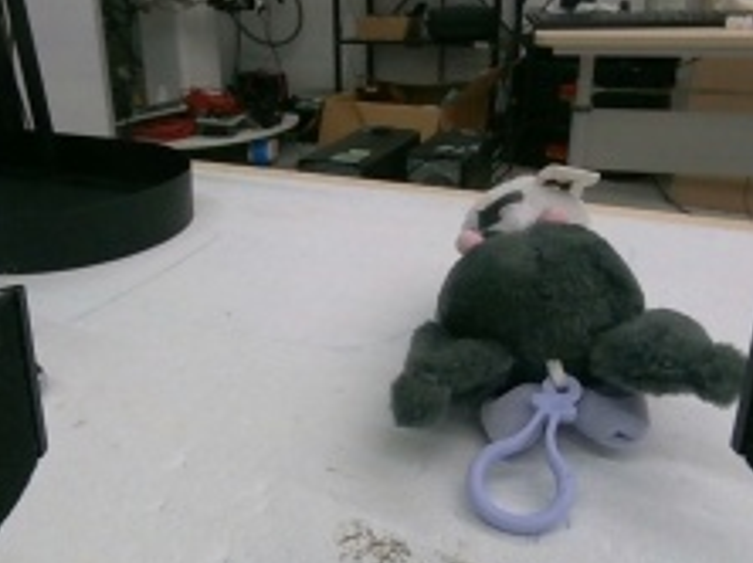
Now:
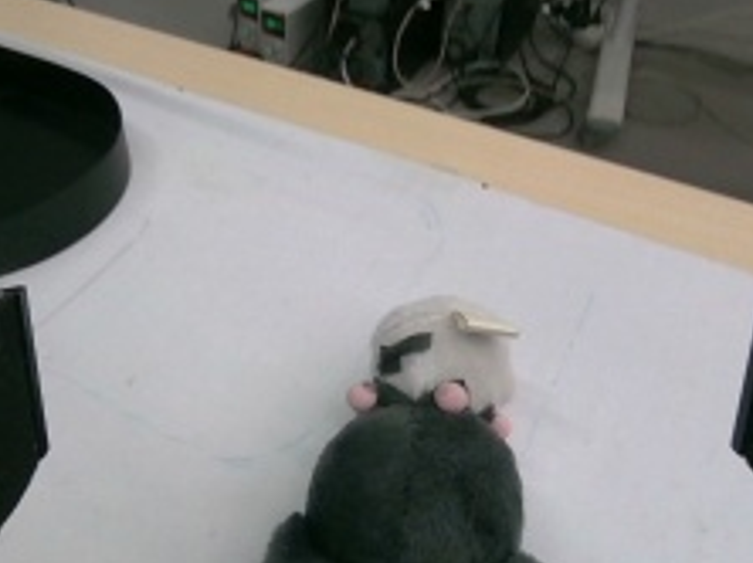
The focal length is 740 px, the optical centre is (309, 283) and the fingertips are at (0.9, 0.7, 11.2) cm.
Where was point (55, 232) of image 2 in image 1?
[137, 236]
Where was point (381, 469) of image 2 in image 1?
[510, 251]
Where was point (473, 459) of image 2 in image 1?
[589, 237]
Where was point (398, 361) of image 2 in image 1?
[497, 213]
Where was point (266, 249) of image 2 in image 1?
[332, 241]
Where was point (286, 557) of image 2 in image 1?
[432, 342]
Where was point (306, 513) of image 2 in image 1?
[441, 317]
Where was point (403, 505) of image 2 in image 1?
[539, 267]
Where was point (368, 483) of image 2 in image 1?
[501, 260]
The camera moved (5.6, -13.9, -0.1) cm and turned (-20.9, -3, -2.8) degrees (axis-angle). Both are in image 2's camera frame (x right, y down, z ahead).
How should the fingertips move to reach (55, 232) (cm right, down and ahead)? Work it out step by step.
Same point in image 1: (137, 236)
Lens distortion: small
Corrected for the turn = (137, 236) rotated by (20.9, 3, 2.8) degrees = (173, -61)
Parallax in y = -61 - 232 = -293 px
Pixels from centre = -61 - 283 = -344 px
Depth = (focal length × move down - pixels from centre × move ahead) / parallax = (740 × (-13.9) - (-344) × (-0.1)) / (-293) = (-10286 - 34.4) / (-293) = -10320.4 / (-293) = 35.2 cm
Right of the camera = (x - centre x) × depth / focal length = (55 - 309) × 35.2 / 740 = -12.1 cm
Down from the camera = (y - centre y) × depth / focal length = (232 - 283) × 35.2 / 740 = -2.4 cm
From the fingertips = (right, down, depth) - fingertips = (-12.1, -2.4, 35.2) - (0.9, 0.7, 11.2) = (-13.0, -3.1, 24.0) cm
Would the fingertips close on that exact spot? no
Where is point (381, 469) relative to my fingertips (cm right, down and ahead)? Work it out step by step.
Same point in image 1: (510, 251)
Lens distortion: small
Corrected for the turn = (510, 251) rotated by (20.9, 3, 2.8) degrees = (581, -27)
Parallax in y = -27 - 469 = -496 px
Pixels from centre = -27 - 283 = -310 px
Depth = (focal length × move down - pixels from centre × move ahead) / parallax = (740 × (-13.9) - (-310) × (-0.1)) / (-496) = (-10286 - 31) / (-496) = -10317 / (-496) = 20.8 cm
Right of the camera = (x - centre x) × depth / focal length = (381 - 309) × 20.8 / 740 = 2.0 cm
Down from the camera = (y - centre y) × depth / focal length = (469 - 283) × 20.8 / 740 = 5.2 cm
From the fingertips = (right, down, depth) - fingertips = (2.0, 5.2, 20.8) - (0.9, 0.7, 11.2) = (1.1, 4.5, 9.6) cm
Would the fingertips close on that exact spot? no
